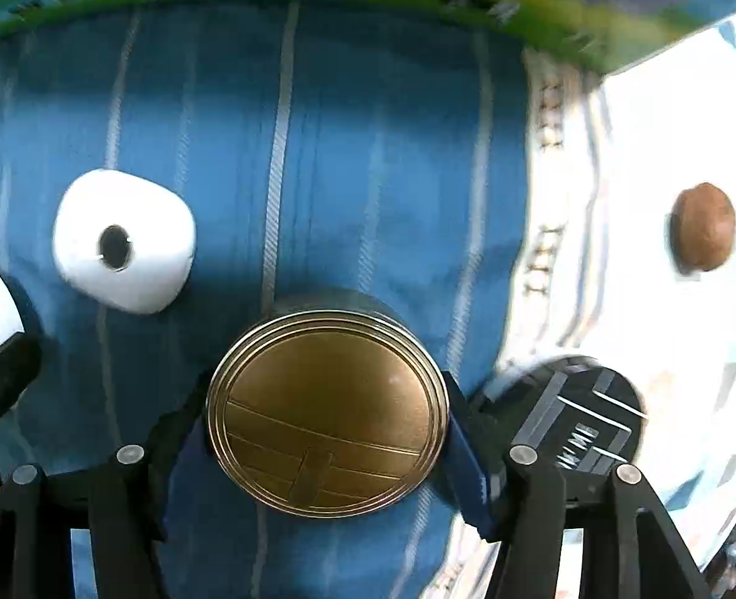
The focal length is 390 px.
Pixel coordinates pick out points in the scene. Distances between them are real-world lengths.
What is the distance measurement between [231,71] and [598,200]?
13.4 cm

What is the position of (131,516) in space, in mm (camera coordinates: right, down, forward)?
(-40, 40, 51)

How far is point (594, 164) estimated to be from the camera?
116 mm

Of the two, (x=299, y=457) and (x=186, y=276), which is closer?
(x=299, y=457)

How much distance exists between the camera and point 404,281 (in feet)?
0.392

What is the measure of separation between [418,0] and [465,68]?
2.8 cm

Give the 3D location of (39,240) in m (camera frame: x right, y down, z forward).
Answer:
(-0.126, -0.021, 0.107)

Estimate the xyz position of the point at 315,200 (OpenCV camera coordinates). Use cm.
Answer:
(-1.6, -3.0, 11.3)

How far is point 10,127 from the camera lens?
0.316ft

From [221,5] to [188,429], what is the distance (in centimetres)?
13.4

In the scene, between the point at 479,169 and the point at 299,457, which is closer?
the point at 299,457

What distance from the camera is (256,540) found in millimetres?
137

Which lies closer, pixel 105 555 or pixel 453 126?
pixel 105 555

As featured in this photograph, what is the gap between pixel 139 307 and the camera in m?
0.113

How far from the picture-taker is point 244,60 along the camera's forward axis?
10.2cm

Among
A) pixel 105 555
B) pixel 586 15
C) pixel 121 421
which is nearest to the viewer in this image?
pixel 105 555

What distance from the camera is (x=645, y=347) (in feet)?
0.433

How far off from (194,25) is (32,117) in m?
0.079

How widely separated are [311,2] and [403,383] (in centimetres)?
12.2

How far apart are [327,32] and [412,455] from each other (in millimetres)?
128

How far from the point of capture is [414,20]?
10.3 cm

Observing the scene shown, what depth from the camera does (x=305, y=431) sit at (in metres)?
0.089

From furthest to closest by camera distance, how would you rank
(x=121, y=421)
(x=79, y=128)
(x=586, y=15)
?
(x=121, y=421)
(x=79, y=128)
(x=586, y=15)
